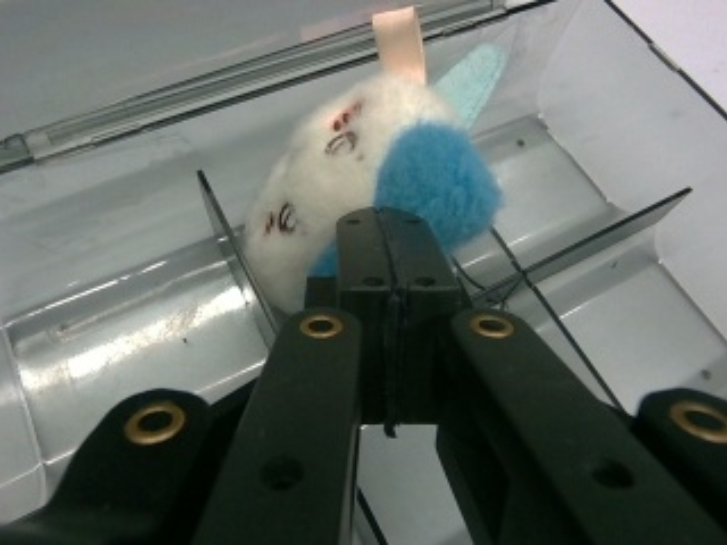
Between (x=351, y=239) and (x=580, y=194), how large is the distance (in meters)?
0.109

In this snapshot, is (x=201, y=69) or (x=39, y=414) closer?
(x=39, y=414)

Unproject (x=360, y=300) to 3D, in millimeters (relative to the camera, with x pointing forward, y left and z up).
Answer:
(73, 1, -4)

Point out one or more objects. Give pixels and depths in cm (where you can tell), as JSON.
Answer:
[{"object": "toy", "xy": [351, 191], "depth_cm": 10.2}, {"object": "thin dividers", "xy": [237, 241]}, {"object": "lid", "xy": [92, 55], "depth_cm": 16.8}]

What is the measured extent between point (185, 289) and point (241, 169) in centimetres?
3.7

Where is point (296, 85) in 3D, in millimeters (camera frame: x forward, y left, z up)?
(117, 16, 45)

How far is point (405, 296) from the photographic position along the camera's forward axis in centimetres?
7.2

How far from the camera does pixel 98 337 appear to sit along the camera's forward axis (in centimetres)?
12.5

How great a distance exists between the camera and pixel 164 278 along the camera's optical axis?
134 mm

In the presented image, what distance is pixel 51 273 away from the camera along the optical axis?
0.426 feet

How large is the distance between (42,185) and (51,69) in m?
0.087

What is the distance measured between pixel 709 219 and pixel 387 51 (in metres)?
0.101

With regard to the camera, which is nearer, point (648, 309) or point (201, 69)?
point (648, 309)

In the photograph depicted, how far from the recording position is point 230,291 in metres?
0.135

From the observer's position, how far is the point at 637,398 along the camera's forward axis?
137mm

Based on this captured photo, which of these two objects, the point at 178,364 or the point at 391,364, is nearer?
the point at 391,364

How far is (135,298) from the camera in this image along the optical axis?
0.131 m

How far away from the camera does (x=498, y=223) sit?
6.20 inches
